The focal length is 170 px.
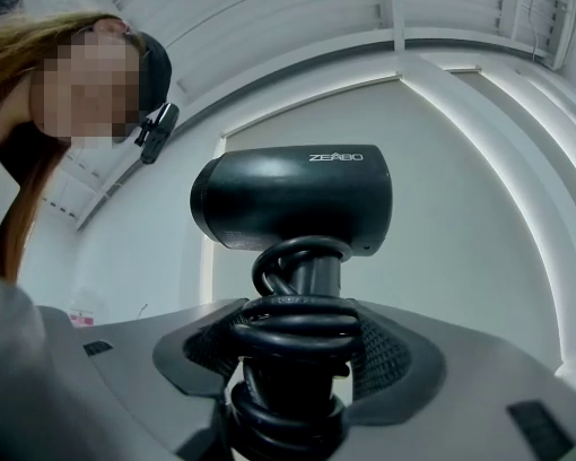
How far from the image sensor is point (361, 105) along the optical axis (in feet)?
3.227

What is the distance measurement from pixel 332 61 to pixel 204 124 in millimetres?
1285

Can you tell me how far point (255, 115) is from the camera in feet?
4.147

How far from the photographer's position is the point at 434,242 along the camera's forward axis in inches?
22.49

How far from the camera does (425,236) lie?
59.4 centimetres

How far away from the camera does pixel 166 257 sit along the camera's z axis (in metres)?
0.887

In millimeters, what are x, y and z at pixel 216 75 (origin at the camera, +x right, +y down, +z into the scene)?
(-657, -1355, 1099)

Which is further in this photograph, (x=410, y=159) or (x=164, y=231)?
(x=164, y=231)

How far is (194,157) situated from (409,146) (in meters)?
1.465

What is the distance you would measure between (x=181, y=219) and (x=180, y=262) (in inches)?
10.82

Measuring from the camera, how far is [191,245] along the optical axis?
872mm

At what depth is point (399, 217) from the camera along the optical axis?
0.661 m

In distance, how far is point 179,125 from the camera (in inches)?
55.75

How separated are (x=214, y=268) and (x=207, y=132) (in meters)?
1.122

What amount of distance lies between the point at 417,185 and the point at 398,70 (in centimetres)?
121.6

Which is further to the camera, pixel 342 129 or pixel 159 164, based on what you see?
pixel 159 164

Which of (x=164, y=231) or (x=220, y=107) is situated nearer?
(x=164, y=231)

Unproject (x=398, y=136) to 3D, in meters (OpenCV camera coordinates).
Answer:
(0.646, -0.543, 0.798)

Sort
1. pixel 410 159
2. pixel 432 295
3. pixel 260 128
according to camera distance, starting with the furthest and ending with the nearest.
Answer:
pixel 260 128 → pixel 410 159 → pixel 432 295

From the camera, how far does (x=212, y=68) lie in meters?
1.038

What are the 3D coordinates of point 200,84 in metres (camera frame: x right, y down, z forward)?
(-0.818, -1.305, 1.135)

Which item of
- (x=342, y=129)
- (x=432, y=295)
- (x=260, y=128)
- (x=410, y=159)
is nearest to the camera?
(x=432, y=295)

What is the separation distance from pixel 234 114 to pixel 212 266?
4.004 feet
